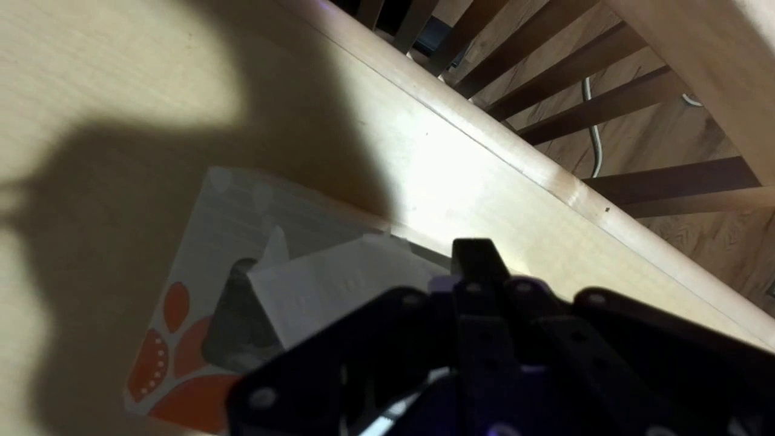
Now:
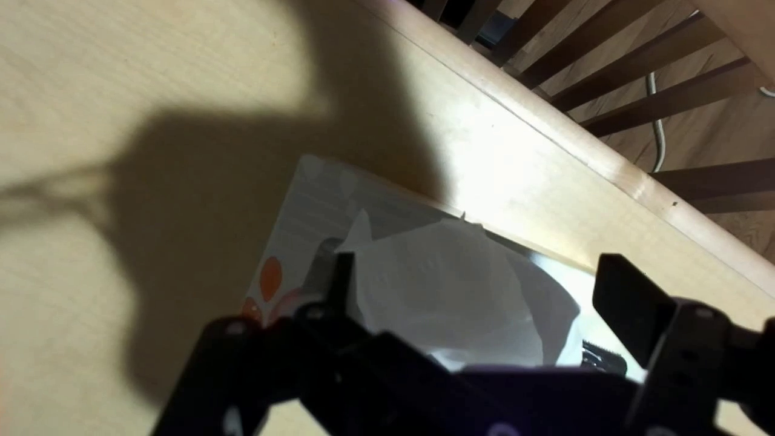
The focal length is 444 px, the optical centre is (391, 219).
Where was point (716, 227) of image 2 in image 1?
[646, 231]
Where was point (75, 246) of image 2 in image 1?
out of view
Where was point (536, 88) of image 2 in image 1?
[474, 97]
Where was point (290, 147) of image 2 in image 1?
[210, 158]
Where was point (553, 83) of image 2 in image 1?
[494, 91]
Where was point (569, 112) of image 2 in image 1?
[507, 120]
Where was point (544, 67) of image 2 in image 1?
[478, 76]
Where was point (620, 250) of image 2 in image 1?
[557, 257]
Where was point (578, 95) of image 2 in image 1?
[514, 103]
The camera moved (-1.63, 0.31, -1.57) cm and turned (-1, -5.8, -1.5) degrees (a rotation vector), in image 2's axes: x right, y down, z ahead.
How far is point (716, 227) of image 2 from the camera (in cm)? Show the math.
Same point in image 1: (646, 231)
Lens distortion: small
Corrected for the turn = (646, 231) rotated by (1, 5.8, 1.5) degrees = (709, 232)
Parallax in x = 709 - 716 = -7 px, too small to triangulate
Depth by eye: about 35.9 cm
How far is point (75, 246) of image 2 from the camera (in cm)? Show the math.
Same point in image 1: out of view, so can't triangulate
Depth by eye: about 34.2 cm
